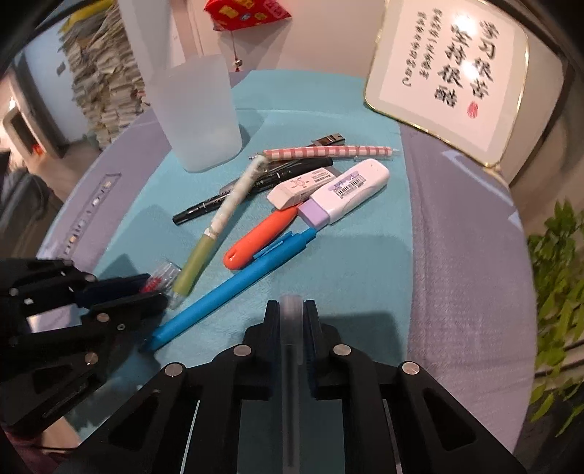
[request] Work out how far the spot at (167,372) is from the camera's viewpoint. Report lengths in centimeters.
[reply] About 6.2 centimeters from the camera.
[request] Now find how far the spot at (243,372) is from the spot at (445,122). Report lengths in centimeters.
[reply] I get 30.0 centimeters.
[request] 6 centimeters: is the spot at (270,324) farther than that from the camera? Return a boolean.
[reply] True
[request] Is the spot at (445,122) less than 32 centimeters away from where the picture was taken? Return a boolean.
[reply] True
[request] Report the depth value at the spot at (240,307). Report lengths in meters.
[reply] 0.131 meters, roughly.
